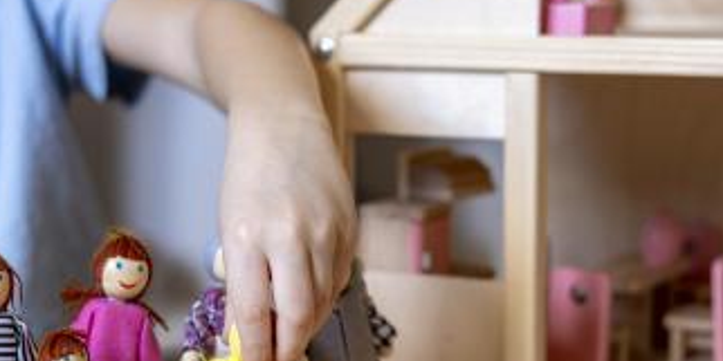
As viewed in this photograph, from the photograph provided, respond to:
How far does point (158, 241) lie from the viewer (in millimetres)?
1889

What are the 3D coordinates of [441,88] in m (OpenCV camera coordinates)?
(0.05, -0.05, 0.96)

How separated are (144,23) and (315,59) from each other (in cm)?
17

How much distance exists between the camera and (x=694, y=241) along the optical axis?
1184 mm

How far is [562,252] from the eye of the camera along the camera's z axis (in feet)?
4.00

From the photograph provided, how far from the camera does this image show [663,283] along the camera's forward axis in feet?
3.85

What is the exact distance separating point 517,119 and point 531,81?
0.07ft

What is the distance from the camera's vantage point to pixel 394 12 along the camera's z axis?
3.21ft

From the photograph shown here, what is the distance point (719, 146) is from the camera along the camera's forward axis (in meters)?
1.18

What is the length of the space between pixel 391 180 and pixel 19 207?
911 mm

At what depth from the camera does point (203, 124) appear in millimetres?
1860

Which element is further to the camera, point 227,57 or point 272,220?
point 227,57

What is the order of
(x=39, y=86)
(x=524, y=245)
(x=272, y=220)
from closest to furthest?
(x=272, y=220) → (x=524, y=245) → (x=39, y=86)

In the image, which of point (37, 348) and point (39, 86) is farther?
point (39, 86)

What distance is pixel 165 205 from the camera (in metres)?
1.88

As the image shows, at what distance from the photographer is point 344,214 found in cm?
80

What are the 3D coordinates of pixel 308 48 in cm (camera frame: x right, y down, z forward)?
(-3, -8, 100)

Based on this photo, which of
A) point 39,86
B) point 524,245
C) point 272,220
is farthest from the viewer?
point 39,86

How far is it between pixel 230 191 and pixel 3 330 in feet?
0.40

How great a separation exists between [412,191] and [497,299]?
165mm

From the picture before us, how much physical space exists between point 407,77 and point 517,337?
161 millimetres

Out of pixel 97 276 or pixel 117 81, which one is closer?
pixel 97 276

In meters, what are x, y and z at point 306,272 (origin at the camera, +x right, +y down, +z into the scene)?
(-0.02, 0.04, 0.76)
